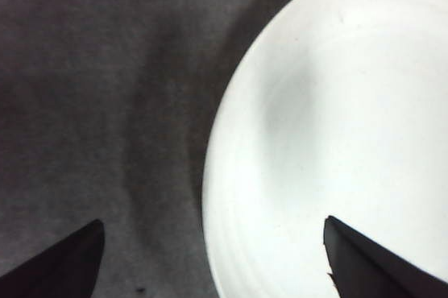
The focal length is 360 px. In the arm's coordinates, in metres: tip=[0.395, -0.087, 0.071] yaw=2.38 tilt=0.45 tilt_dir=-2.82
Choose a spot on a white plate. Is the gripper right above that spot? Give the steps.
White plate: at (346, 156)
Going straight down, the gripper lands at: (205, 217)
Error right in the picture: about 0.074 m
Error up in the picture: about 0.024 m
Picture right, in the arm's axes = (cos(yaw), sin(yaw)) = (cos(2.38), sin(2.38)) = (-0.724, 0.690)
Picture up, in the arm's axes = (-sin(yaw), cos(yaw)) = (-0.690, -0.724)
Move = error right * picture right + error up * picture up = 0.074 * (-0.724, 0.690) + 0.024 * (-0.690, -0.724) = (-0.070, 0.034) m
Target = tip + move = (0.395, -0.087) + (-0.070, 0.034) = (0.325, -0.053) m
Length of the move = sqrt((-0.070)^2 + 0.034^2) = 0.078 m
Lined up (within 0.02 m)? 0.078 >= 0.02, so no
